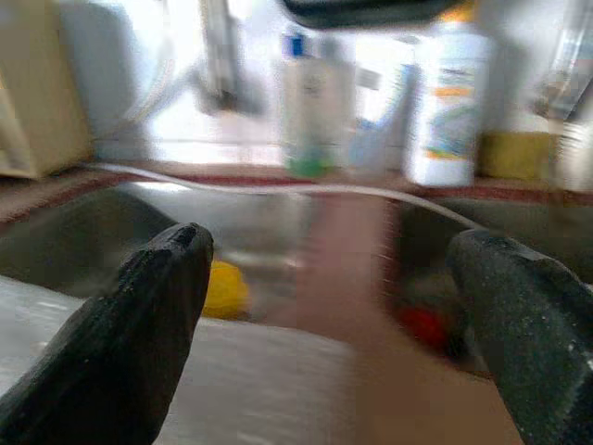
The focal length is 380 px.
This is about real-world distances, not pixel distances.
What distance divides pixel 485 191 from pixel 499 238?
0.45 metres

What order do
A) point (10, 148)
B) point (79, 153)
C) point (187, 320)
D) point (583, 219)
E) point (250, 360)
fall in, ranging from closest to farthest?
1. point (187, 320)
2. point (250, 360)
3. point (583, 219)
4. point (10, 148)
5. point (79, 153)

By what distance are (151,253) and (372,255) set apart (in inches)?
11.89

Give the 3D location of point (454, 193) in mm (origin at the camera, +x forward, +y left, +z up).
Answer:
(489, -208, 32)

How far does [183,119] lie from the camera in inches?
25.28

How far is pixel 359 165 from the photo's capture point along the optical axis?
0.52 metres

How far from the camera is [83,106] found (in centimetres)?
66.3

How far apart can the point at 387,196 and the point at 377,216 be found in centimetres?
5.8

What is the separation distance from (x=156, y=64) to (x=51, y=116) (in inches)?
7.19

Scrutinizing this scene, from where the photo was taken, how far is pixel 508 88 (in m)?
0.49

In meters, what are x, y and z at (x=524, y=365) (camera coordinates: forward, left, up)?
(0.070, -0.043, -0.028)

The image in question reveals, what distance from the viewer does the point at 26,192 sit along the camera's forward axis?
0.56 metres

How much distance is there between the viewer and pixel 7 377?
206 millimetres

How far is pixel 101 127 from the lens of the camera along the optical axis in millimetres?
688

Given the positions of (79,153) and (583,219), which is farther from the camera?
(79,153)

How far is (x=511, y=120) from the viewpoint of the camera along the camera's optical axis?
1.669 feet

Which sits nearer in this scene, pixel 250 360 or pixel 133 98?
pixel 250 360

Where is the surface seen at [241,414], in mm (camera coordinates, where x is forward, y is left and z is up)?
(179, 26, -95)

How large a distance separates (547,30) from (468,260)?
51.3cm

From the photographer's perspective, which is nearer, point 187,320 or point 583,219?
point 187,320

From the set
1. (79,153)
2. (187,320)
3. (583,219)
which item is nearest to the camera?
(187,320)

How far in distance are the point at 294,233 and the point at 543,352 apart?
0.49m

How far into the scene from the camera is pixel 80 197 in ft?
1.89
